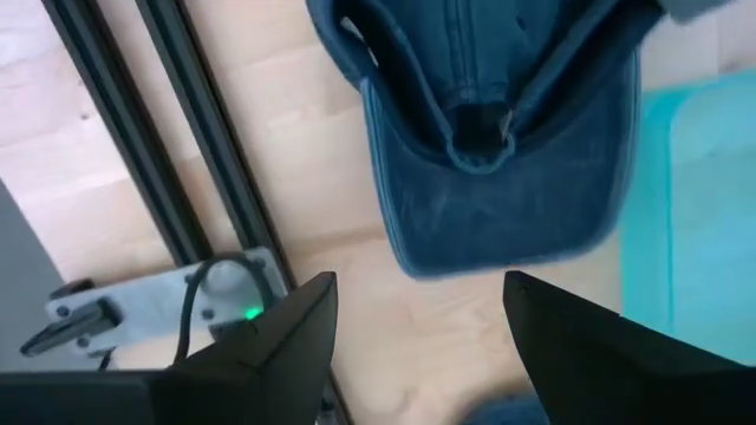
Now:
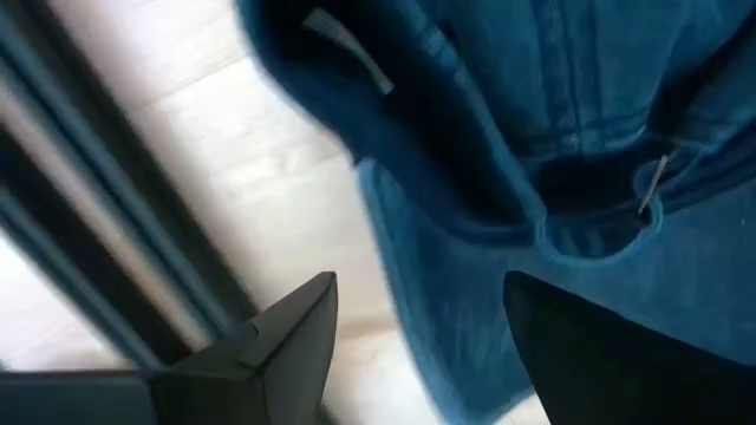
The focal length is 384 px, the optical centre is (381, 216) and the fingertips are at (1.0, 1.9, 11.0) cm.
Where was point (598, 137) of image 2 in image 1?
[476, 94]
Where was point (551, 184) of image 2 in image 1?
[457, 121]
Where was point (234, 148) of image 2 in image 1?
[276, 102]
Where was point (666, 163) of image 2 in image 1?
[512, 114]
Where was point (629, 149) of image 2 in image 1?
[492, 103]
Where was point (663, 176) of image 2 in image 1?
[511, 122]
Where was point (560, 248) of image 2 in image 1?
[461, 159]
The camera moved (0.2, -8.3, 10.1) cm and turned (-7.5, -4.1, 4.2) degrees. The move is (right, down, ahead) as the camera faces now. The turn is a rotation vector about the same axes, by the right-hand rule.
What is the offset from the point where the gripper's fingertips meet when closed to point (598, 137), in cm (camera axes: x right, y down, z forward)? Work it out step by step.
Same point in image 1: (476, 94)
Lens distortion: small
Corrected for the turn = (476, 94) rotated by (7.5, 4.1, -4.2) degrees = (500, 24)
Disparity in y = 24 - 137 = -113 px
Pixels from centre = 24 - 216 = -192 px
Depth = (focal length * move down - pixels from centre * move ahead) / disparity = (384 * (-8.3) - (-192) * 10.1) / (-113) = (-3187.2 - (-1939.2)) / (-113) = -1248 / (-113) = 11.0 cm
Right of the camera = (x - centre x) * depth / focal length = (598 - 381) * 11.0 / 384 = 6.2 cm
Down from the camera = (y - centre y) * depth / focal length = (137 - 216) * 11.0 / 384 = -2.3 cm
Offset = (right, down, depth) - fingertips = (6.2, -2.3, 11.0) - (1.0, 1.9, 11.0) = (5.2, -4.2, 0.0) cm
Between the fingers? no
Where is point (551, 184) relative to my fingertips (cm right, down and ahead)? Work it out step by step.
Same point in image 1: (457, 121)
Lens distortion: small
Corrected for the turn = (457, 121) rotated by (7.5, 4.1, -4.2) degrees = (480, 57)
Disparity in y = 57 - 184 = -127 px
Pixels from centre = 57 - 216 = -159 px
Depth = (focal length * move down - pixels from centre * move ahead) / disparity = (384 * (-8.3) - (-159) * 10.1) / (-127) = (-3187.2 - (-1605.9)) / (-127) = -1581.3 / (-127) = 12.5 cm
Right of the camera = (x - centre x) * depth / focal length = (551 - 381) * 12.5 / 384 = 5.5 cm
Down from the camera = (y - centre y) * depth / focal length = (184 - 216) * 12.5 / 384 = -1.0 cm
Offset = (right, down, depth) - fingertips = (5.5, -1.0, 12.5) - (1.0, 1.9, 11.0) = (4.5, -2.9, 1.5) cm
Between the fingers? no
